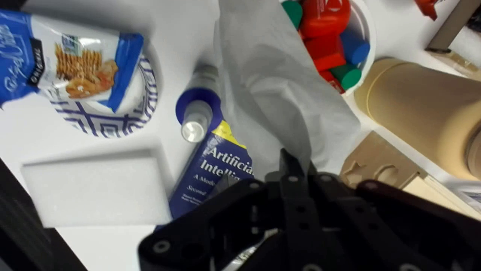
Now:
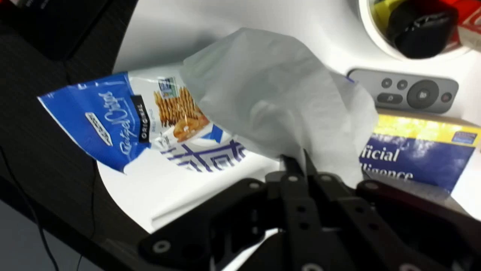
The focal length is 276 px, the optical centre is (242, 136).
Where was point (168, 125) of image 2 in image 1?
[63, 78]
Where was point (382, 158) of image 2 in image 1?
[244, 169]
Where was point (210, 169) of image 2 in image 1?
[96, 133]
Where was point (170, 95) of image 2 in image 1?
[71, 51]
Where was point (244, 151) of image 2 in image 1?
[133, 127]
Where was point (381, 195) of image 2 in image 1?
on the gripper
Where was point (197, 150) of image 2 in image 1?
[90, 112]
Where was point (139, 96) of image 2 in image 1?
[39, 41]
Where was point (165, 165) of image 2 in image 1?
[51, 116]
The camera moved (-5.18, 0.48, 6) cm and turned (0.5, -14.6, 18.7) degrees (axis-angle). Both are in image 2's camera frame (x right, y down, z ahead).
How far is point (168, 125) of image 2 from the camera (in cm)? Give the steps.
Same point in image 1: (63, 78)
Lens distortion: small
Corrected for the turn = (63, 78) rotated by (-0.5, 14.6, -18.7) degrees = (142, 130)
Disparity in x = 142 - 168 = -26 px
Pixels from centre = 142 - 242 = -100 px
Depth = (focal length · move right - pixels from centre · move ahead) / disparity = (276 · (-5.18) - (-100) · 6) / (-26) = (-1429.68 - (-600)) / (-26) = -829.68 / (-26) = 31.9 cm
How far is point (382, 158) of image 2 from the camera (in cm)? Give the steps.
Same point in image 1: (244, 169)
Lens distortion: small
Corrected for the turn = (244, 169) rotated by (-0.5, 14.6, -18.7) degrees = (326, 159)
Disparity in x = 326 - 382 = -56 px
Pixels from centre = 326 - 242 = 84 px
Depth = (focal length · move right - pixels from centre · move ahead) / disparity = (276 · (-5.18) - 84 · 6) / (-56) = (-1429.68 - 504) / (-56) = -1933.68 / (-56) = 34.5 cm
